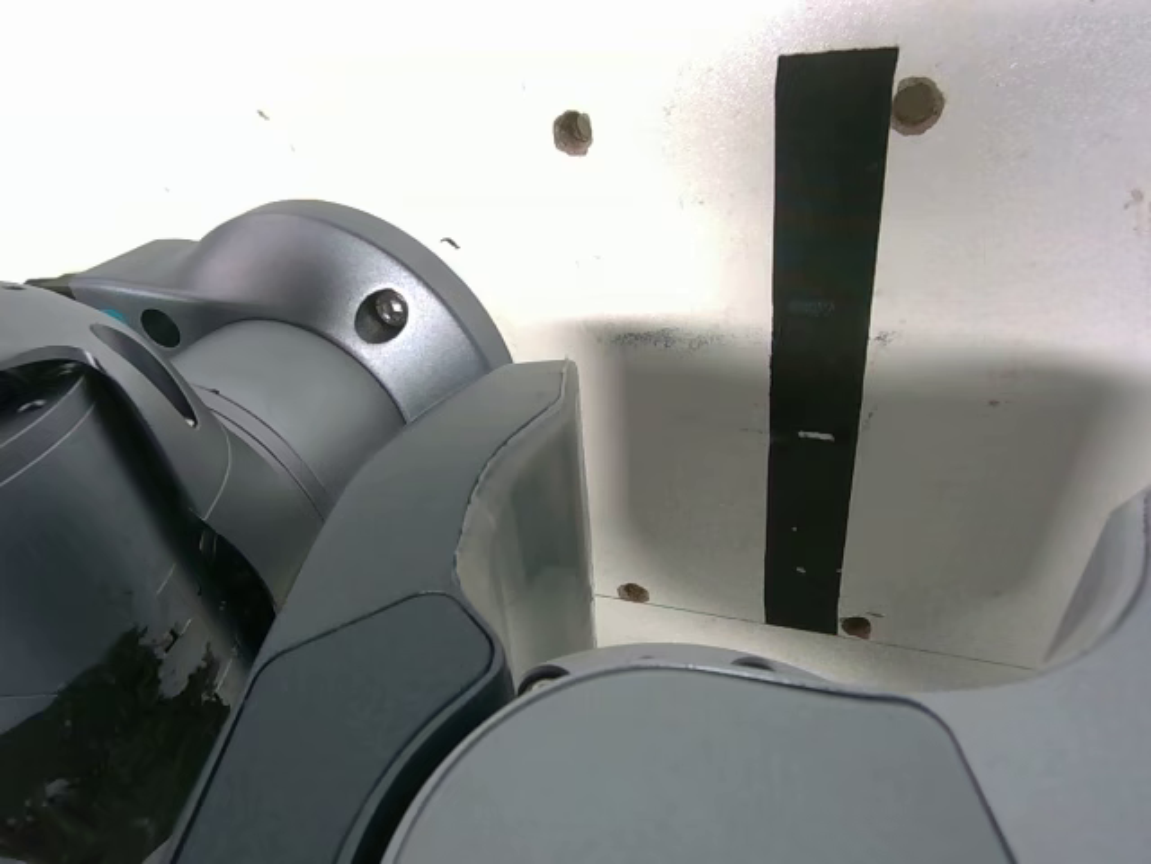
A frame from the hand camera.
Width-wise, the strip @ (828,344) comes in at 2.0 centimeters.
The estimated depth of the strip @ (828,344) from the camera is 15.2 centimeters.
